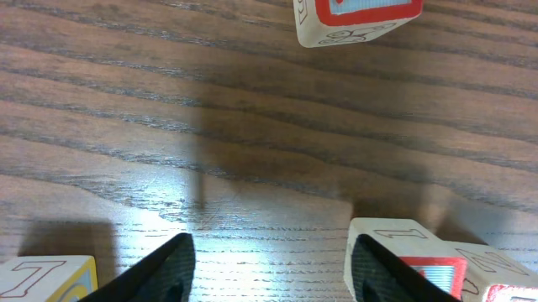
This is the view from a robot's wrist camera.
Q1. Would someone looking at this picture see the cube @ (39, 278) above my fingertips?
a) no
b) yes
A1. a

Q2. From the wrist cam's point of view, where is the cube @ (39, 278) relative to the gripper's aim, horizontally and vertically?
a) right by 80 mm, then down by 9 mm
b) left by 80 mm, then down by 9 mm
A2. b

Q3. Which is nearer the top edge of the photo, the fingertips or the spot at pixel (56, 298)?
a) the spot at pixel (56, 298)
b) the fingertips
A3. b

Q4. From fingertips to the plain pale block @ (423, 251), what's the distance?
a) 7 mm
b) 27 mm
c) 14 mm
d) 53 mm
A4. d

